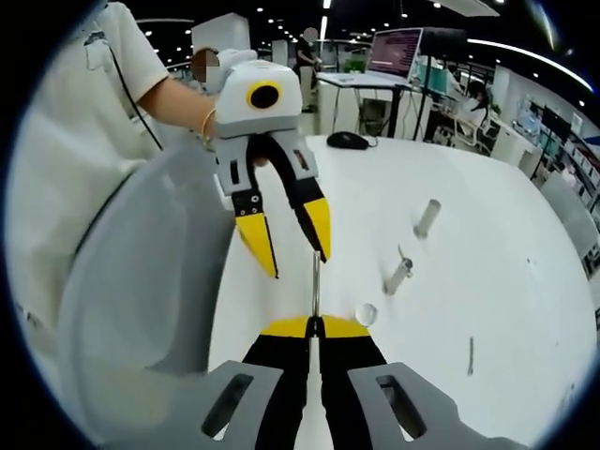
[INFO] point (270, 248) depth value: 136 mm
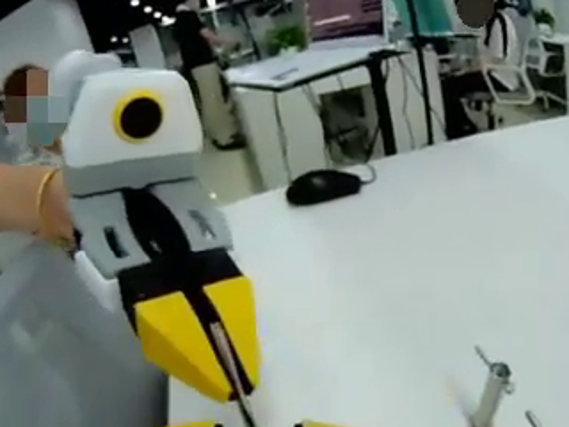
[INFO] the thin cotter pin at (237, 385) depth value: 125 mm
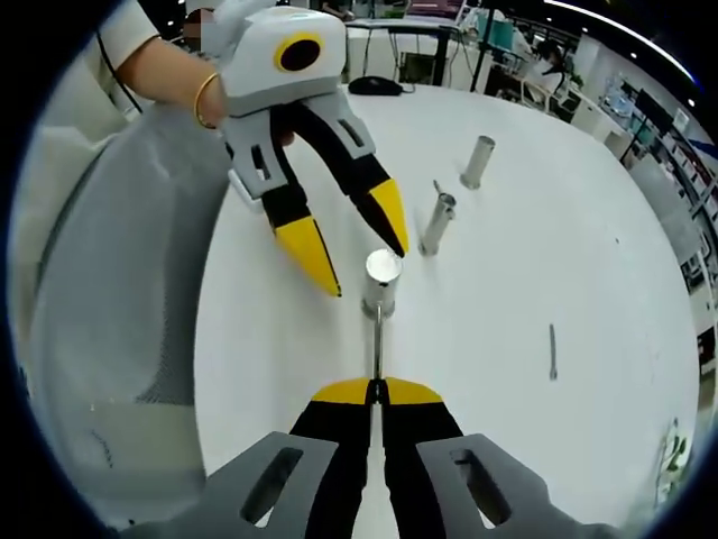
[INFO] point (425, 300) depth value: 187 mm
